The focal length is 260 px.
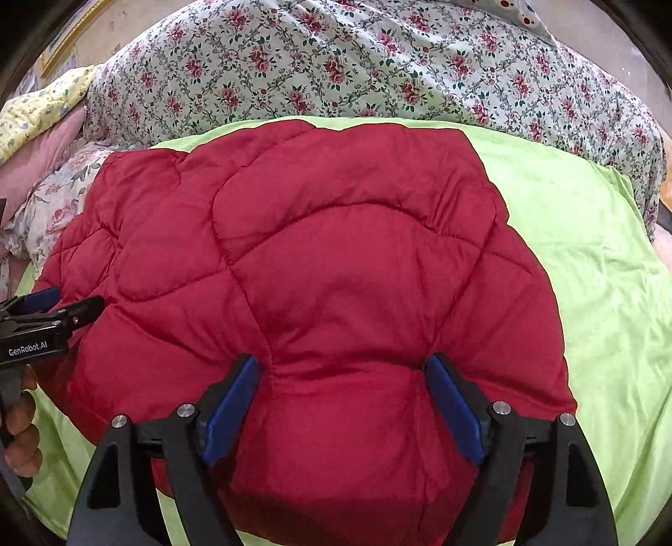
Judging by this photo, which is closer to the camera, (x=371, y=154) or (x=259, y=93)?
(x=371, y=154)

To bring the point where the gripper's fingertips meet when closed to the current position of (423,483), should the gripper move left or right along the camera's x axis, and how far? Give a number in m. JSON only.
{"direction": "right", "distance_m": 0.031}

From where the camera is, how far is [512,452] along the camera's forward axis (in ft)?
0.156

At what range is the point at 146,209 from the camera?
0.157m

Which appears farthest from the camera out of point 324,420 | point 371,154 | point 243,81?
point 243,81

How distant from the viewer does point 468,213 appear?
130mm

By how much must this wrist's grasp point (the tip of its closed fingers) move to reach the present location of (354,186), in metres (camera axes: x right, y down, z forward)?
(0.007, -0.091, 0.004)

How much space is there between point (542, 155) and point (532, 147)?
29 mm

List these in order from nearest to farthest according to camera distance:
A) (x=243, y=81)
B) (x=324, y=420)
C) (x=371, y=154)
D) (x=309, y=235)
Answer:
1. (x=324, y=420)
2. (x=309, y=235)
3. (x=371, y=154)
4. (x=243, y=81)

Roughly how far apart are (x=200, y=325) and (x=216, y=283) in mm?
20

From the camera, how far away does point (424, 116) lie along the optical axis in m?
0.402

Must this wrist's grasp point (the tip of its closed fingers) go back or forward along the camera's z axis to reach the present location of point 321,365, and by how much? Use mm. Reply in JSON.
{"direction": "back", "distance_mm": 30}

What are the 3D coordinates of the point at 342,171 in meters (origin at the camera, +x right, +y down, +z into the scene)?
(0.001, -0.067, 0.139)

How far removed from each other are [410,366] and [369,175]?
0.347 ft

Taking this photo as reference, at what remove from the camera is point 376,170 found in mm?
143

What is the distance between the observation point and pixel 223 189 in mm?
145

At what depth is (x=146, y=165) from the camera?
0.645 ft

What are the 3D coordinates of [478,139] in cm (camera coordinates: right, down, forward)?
(25.0, -26.7, 36.5)

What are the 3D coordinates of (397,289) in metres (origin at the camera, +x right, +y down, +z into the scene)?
(0.023, 0.001, 0.103)

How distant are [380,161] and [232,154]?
0.409 ft

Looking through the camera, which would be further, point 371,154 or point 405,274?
point 371,154

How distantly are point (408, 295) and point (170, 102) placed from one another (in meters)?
0.624

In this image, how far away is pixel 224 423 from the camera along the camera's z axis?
0.067m

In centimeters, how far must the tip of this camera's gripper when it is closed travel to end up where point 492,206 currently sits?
12.7

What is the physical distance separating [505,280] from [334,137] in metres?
0.153

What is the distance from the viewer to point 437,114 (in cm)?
39.4

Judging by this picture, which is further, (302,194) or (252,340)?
(302,194)
